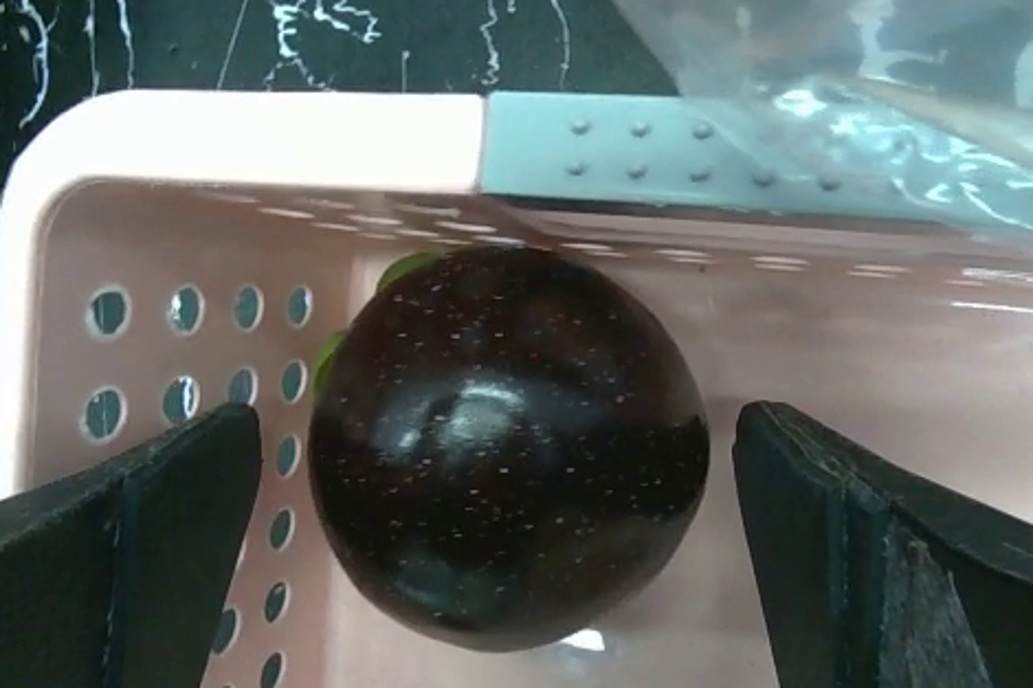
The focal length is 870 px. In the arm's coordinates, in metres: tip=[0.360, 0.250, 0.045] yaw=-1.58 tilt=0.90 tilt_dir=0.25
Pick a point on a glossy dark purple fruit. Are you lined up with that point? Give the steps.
Glossy dark purple fruit: pixel (511, 434)
Spot straight below the gripper: (497, 419)
Offset right in the picture: about 0.012 m
Offset up in the picture: about 0.002 m
Picture right, in the arm's axes = (cos(yaw), sin(yaw)) = (cos(-1.58), sin(-1.58)) = (-0.009, -1.000)
Picture up, in the arm's axes = (-sin(yaw), cos(yaw)) = (1.000, -0.009)
Move = offset right * picture right + offset up * picture up = 0.012 * (-0.009, -1.000) + 0.002 * (1.000, -0.009) = (0.002, -0.012) m
Target = tip + move = (0.360, 0.250) + (0.002, -0.012) = (0.362, 0.238) m
Length of the move = sqrt(0.002^2 + (-0.012)^2) = 0.012 m
Lined up (within 0.02 m)? 0.012 < 0.02, so yes
